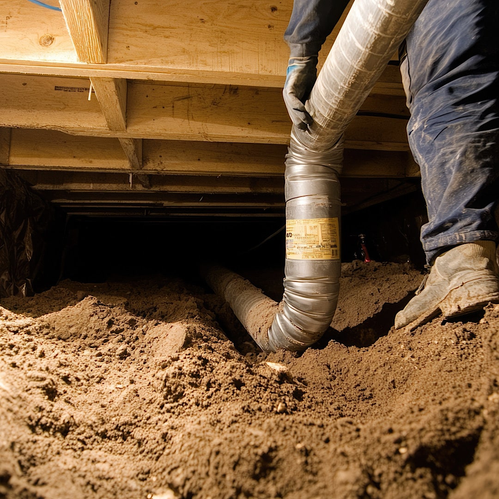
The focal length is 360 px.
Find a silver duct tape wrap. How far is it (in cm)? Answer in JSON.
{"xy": [312, 256], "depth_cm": 103.4}
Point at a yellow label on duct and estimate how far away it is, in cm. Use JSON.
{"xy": [313, 239], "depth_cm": 104.1}
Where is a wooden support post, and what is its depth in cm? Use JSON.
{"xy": [112, 100], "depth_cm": 111.9}
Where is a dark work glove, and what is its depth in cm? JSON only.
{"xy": [299, 88], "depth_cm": 92.7}
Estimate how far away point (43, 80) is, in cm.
126.6
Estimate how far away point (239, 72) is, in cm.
98.9
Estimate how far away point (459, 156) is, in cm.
73.0
